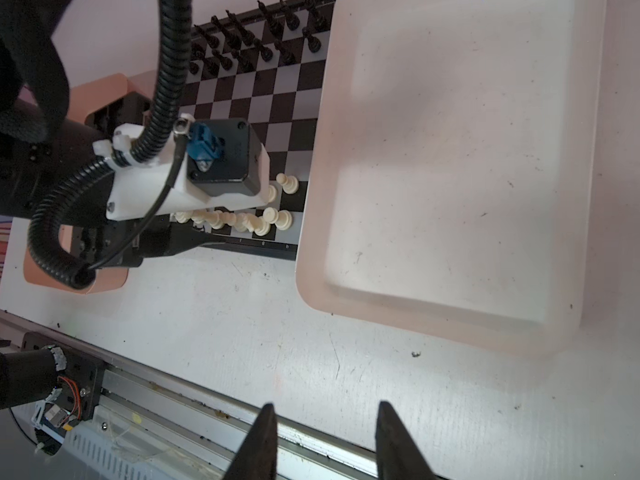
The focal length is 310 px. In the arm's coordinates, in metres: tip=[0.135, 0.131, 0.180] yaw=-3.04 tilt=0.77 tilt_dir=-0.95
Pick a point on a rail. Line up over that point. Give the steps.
Rail: at (183, 399)
Going straight down, the gripper lands at: (413, 346)
Gap right in the image ≈ -0.254 m
Gap up in the image ≈ -0.065 m
Image right, in the arm's axes = (cos(yaw), sin(yaw)) = (cos(-3.04), sin(-3.04)) = (-0.995, -0.101)
Image up, in the arm's axes = (-sin(yaw), cos(yaw)) = (0.101, -0.995)
Move = gap right * image right + gap up * image up = -0.254 * (-0.995, -0.101) + (-0.065) * (0.101, -0.995) = (0.246, 0.090) m
Goal = tip + move = (0.135, 0.131) + (0.246, 0.090) = (0.381, 0.221) m
Length of the move = sqrt(0.246^2 + 0.090^2) = 0.262 m
Lined up before the move (within 0.02 m)? 0.262 >= 0.02, so no
